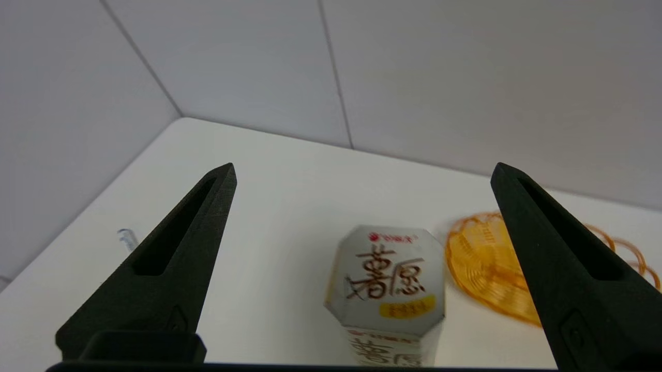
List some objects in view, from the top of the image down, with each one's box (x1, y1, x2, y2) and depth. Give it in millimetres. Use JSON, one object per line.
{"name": "orange woven basket", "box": [445, 212, 660, 327], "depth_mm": 357}
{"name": "white hexagonal box", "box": [324, 225, 445, 366], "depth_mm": 170}

